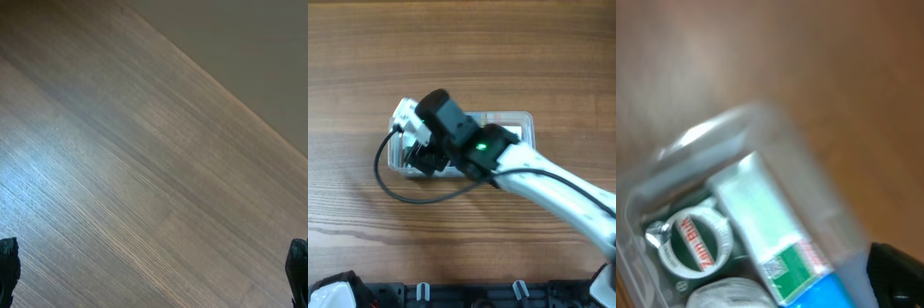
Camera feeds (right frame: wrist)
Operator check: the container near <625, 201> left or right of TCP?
left
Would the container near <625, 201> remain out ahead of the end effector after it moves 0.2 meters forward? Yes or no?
no
